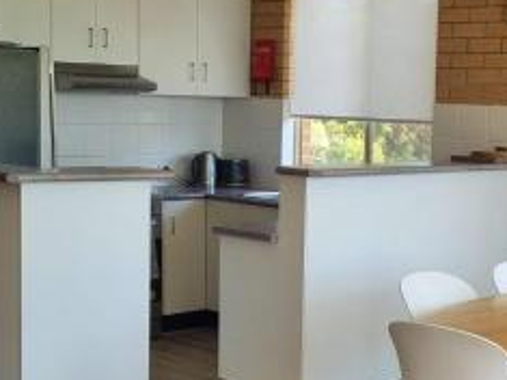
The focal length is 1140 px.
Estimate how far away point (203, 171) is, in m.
7.539
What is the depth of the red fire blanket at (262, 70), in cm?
755.5
